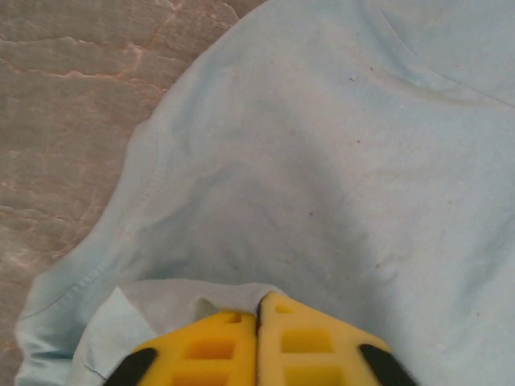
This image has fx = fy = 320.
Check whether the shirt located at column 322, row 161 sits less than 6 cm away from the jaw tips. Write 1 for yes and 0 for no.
0

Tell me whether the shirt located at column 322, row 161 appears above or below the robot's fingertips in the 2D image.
above

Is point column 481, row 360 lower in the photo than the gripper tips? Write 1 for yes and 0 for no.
1

